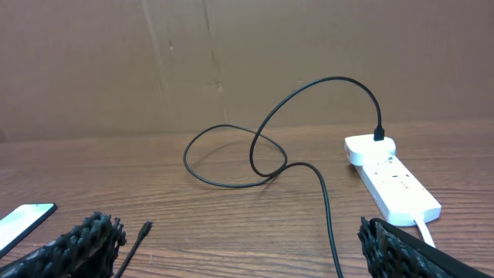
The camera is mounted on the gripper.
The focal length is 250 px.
Query: For the next grasp on the white power strip at (409, 207), shift left or shift right?
Result: Right.
Query: What is the depth gap between the gripper fingertips and the white power strip at (409, 207), along the approach direction only? A rough figure will do.
Result: Approximately 17 cm.
